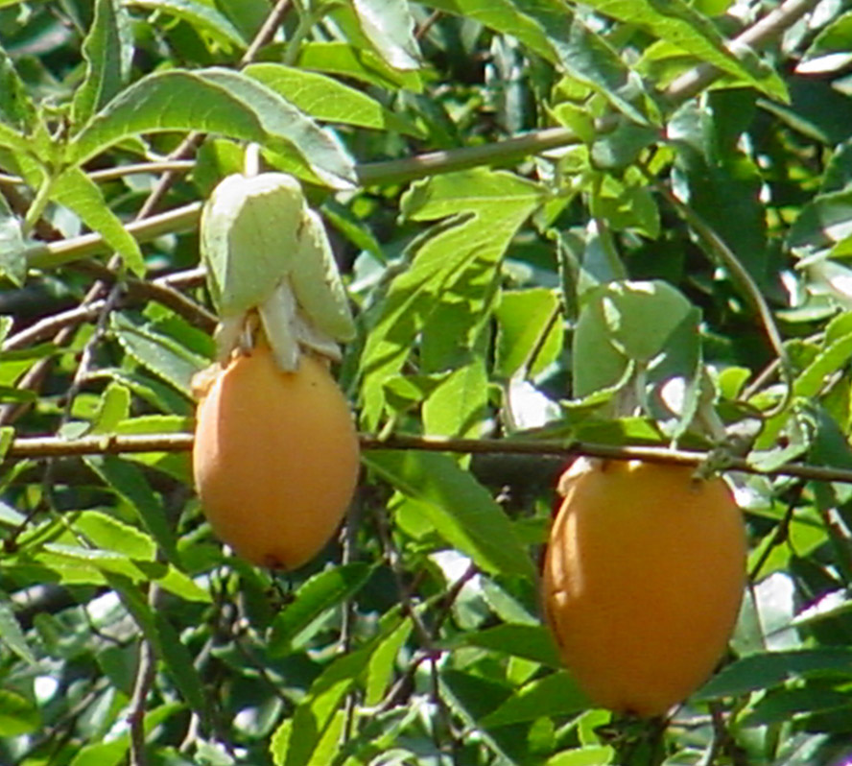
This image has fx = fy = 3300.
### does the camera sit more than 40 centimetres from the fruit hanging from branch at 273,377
yep

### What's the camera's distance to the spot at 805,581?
108.2 centimetres

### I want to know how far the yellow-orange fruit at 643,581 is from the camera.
77.7 centimetres

